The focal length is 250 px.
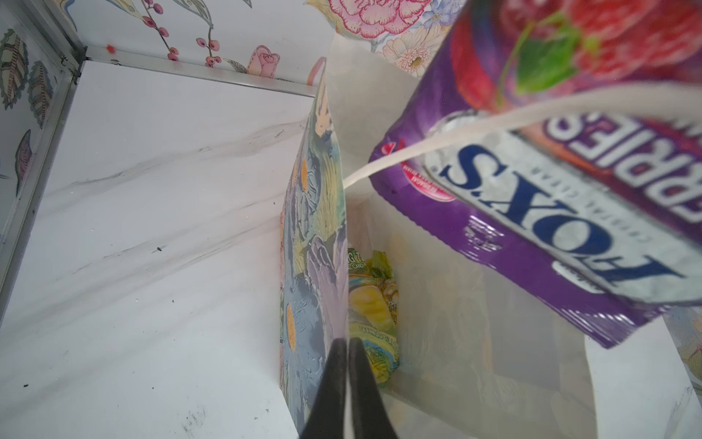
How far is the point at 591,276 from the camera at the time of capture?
0.281 feet

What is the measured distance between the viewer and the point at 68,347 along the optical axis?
253 millimetres

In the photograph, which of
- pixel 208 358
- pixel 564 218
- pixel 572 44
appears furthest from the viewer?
pixel 208 358

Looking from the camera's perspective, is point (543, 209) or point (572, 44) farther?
point (543, 209)

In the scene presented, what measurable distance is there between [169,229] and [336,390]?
0.333 meters

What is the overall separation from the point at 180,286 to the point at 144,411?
0.384 ft

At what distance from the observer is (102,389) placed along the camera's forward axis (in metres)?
0.250

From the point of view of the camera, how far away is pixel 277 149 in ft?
1.302

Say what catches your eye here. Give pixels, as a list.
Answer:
- white cord handle (474, 132)
- crinkled yellow-green pouch (374, 303)

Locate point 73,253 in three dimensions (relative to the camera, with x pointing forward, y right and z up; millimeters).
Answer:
(277, -309, -43)

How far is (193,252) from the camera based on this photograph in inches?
12.34

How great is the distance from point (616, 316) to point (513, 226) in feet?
0.159

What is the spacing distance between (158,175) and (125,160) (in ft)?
0.141

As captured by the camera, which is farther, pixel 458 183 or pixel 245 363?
pixel 245 363

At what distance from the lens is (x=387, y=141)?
103 millimetres

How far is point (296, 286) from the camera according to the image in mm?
164

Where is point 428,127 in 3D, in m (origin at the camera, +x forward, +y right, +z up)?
(0.085, 0.028, 0.028)

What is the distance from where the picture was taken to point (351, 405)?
7.5cm
